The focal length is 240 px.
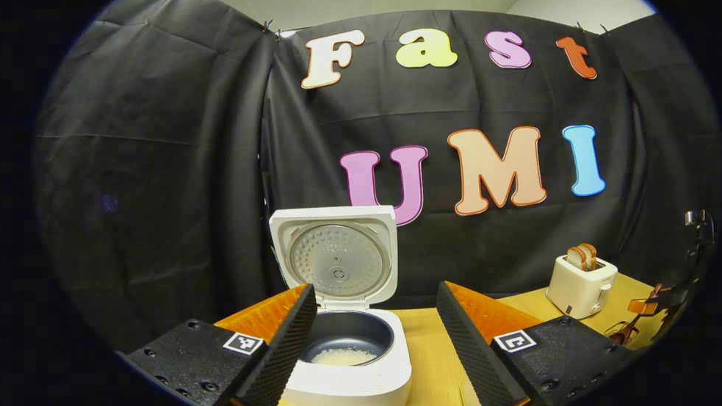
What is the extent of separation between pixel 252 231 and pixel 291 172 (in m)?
0.280

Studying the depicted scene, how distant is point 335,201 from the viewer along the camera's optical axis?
82.0 centimetres

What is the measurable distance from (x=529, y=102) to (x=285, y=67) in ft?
3.347

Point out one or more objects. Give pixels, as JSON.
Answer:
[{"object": "white rice cooker", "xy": [354, 363]}]

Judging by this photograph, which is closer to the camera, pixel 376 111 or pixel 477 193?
pixel 477 193

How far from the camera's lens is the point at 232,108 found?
677 millimetres

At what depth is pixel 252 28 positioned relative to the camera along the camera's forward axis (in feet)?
2.250

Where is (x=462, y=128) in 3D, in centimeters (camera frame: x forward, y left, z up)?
(66.6, -32.5, 26.6)

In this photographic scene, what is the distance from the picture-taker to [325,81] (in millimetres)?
825

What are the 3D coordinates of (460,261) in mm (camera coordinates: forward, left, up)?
(704, -322, -227)

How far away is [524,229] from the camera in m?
0.634

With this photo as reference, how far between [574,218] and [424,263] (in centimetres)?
57.3

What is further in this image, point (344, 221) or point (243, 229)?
point (243, 229)

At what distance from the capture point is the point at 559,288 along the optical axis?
0.431m

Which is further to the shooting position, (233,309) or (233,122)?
(233,122)

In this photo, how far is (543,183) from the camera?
600 mm

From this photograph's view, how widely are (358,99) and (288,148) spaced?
331 mm

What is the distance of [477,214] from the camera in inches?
26.60
